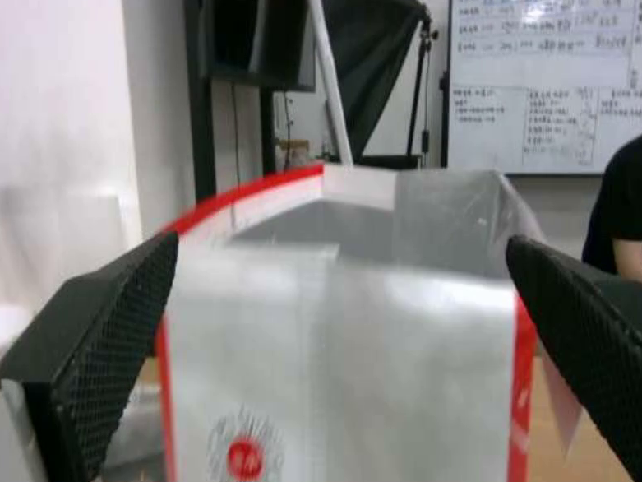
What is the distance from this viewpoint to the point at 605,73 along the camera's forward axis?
7.132ft

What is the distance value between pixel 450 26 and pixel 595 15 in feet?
2.401

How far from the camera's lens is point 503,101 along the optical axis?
89.46 inches

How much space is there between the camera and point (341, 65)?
1.162m

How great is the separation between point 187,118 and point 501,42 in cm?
190.9

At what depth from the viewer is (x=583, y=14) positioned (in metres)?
2.128

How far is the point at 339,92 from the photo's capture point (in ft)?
3.870

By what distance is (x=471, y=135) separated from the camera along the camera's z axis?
2.336 m

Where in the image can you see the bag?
(404, 315)

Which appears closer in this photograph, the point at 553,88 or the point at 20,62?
the point at 20,62

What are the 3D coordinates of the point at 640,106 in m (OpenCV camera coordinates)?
(1.728, -0.547, 2.190)

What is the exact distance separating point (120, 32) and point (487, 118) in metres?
2.073

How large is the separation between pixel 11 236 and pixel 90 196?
24.3 centimetres

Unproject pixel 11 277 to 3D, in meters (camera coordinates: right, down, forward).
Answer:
(-0.720, 0.064, 0.896)

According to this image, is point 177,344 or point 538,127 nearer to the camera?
point 177,344

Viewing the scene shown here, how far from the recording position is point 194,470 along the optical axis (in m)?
0.236

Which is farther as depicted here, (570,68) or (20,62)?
(570,68)

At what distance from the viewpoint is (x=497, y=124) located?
230.3 cm
